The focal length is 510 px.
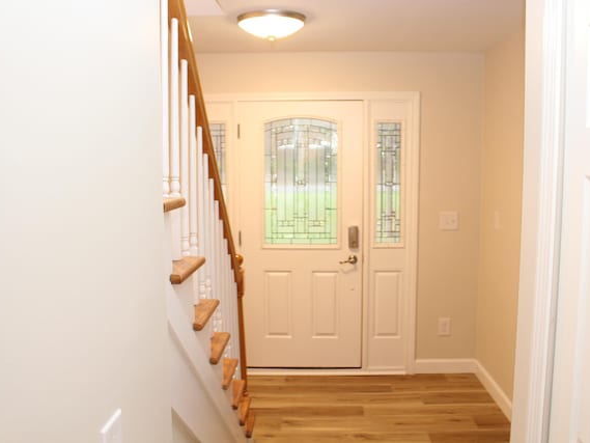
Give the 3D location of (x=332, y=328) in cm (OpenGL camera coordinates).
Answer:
(29, -83, -402)

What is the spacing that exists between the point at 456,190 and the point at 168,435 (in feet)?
10.3

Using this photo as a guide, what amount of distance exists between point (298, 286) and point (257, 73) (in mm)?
1647

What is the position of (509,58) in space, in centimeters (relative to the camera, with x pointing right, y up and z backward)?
(137, 104, -327)

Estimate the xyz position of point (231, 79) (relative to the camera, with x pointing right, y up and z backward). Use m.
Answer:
(-0.47, 1.06, -3.84)

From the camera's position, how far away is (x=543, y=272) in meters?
1.15

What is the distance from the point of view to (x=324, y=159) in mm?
3899

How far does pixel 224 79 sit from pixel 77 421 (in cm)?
339

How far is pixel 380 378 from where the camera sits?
3942mm

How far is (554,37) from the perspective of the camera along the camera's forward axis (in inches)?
43.7

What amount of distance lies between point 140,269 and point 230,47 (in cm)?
295

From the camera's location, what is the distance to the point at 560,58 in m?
1.10

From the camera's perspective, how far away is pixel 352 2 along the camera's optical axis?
8.69ft

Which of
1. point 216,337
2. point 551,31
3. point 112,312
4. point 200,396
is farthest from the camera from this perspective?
point 216,337

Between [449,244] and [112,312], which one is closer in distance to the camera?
[112,312]

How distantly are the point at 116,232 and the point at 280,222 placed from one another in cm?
309

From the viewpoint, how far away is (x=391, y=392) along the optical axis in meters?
3.69

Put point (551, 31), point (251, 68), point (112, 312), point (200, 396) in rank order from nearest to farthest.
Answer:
1. point (112, 312)
2. point (551, 31)
3. point (200, 396)
4. point (251, 68)

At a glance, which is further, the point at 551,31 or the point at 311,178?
the point at 311,178

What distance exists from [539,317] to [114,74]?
102 cm

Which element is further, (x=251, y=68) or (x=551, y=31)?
(x=251, y=68)

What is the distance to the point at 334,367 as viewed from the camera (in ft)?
13.3

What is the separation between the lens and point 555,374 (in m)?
1.14
